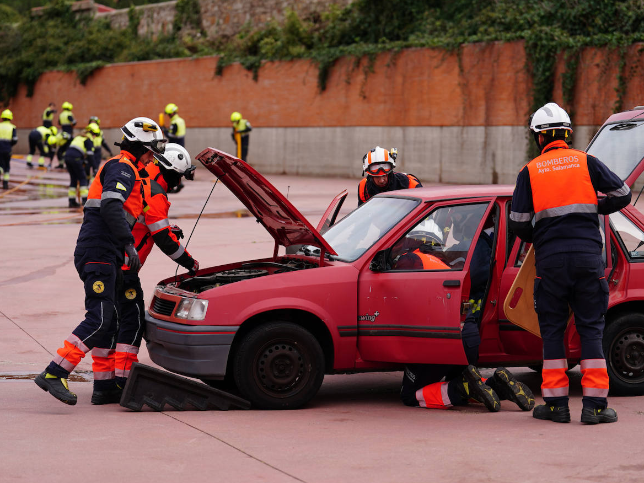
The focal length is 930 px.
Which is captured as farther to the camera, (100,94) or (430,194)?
(100,94)

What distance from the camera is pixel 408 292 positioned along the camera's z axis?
250 inches

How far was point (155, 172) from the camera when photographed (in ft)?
23.4

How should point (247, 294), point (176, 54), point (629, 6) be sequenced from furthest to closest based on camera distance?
point (176, 54), point (629, 6), point (247, 294)

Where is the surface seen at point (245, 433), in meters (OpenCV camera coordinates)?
(-0.46, 1.16, 5.61)

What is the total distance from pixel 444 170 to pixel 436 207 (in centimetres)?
2124

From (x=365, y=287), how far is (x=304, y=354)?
624 mm

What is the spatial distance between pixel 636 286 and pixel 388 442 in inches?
96.4

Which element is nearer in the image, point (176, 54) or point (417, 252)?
point (417, 252)

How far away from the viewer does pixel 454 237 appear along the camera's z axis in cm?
661

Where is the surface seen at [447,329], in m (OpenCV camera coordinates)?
(0.84, 0.59, 6.24)

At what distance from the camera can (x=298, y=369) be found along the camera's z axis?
6.32 m

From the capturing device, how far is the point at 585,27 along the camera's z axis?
80.4 ft

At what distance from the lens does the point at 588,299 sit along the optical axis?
5942mm

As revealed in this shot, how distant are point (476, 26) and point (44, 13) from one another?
27427 millimetres

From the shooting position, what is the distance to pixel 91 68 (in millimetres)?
39879

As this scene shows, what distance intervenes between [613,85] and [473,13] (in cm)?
652

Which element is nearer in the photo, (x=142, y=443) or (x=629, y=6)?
(x=142, y=443)

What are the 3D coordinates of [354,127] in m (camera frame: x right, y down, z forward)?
(1.07, -3.70, 30.22)

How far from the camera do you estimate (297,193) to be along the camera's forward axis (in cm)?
2428

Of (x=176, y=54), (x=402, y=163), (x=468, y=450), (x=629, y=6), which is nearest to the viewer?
(x=468, y=450)

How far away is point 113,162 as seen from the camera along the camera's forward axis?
668 cm

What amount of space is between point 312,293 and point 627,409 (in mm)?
2308
